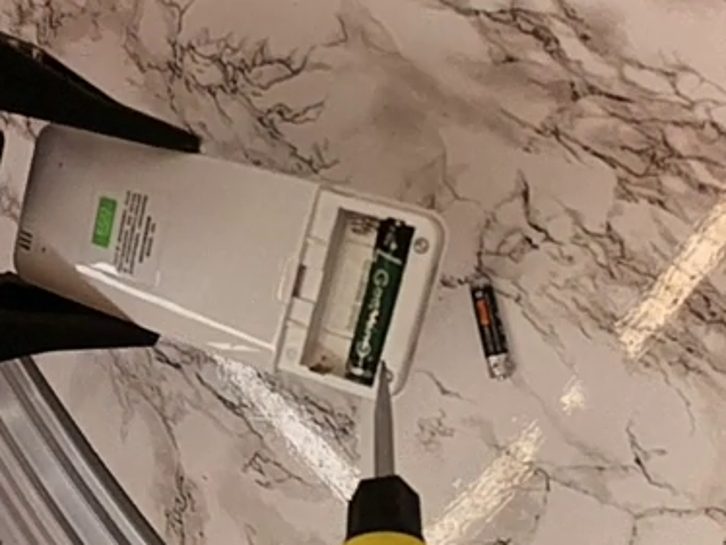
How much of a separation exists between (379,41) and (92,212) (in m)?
0.177

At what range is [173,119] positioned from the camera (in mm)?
351

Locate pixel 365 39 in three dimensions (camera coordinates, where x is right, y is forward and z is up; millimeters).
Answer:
(1, 316, 114)

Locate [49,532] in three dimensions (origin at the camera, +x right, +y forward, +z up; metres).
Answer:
(-0.186, 0.349, -0.155)

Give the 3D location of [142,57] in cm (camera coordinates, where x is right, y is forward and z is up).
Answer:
(-13.0, 36.7, 12.7)

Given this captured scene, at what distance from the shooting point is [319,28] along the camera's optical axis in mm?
326

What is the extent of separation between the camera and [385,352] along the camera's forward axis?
6.93 inches

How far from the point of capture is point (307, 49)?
0.327 meters

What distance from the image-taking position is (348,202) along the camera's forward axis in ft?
0.581

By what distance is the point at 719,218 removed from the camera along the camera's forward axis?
249 millimetres

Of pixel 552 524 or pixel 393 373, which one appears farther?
pixel 552 524

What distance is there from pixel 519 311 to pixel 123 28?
289 millimetres

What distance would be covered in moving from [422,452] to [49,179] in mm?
185

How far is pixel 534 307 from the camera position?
27.2cm

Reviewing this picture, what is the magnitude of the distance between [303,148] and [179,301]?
15.1cm

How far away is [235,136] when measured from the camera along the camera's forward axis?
33.5 centimetres

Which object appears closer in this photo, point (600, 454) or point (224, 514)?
point (600, 454)

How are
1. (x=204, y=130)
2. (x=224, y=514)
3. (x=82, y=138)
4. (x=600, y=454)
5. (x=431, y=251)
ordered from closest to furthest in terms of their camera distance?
(x=431, y=251) → (x=82, y=138) → (x=600, y=454) → (x=224, y=514) → (x=204, y=130)

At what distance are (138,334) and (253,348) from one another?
0.039 meters

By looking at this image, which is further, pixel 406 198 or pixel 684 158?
pixel 406 198

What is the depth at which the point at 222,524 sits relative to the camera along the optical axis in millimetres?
310

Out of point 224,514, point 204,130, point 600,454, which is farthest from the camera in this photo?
point 204,130

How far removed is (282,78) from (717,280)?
0.744ft
